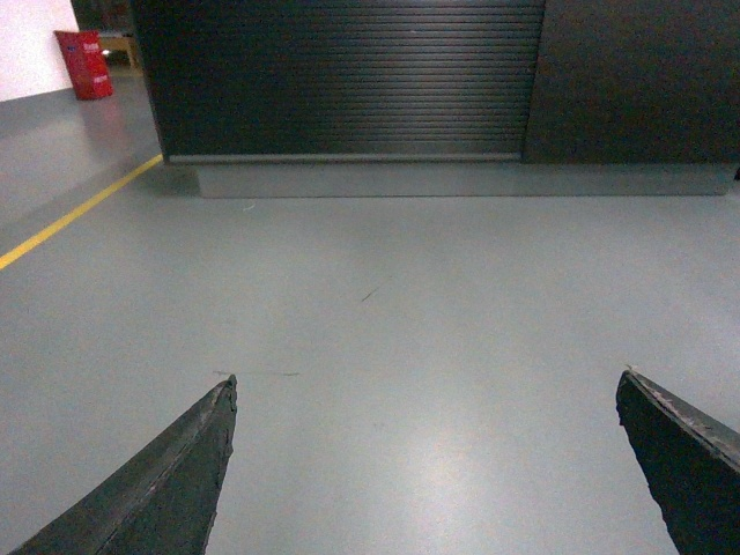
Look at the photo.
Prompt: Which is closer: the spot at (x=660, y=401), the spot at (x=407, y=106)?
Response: spot at (x=660, y=401)

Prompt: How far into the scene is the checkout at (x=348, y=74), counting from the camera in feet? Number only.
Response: 4.8

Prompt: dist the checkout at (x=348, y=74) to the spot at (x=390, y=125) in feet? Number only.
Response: 0.7

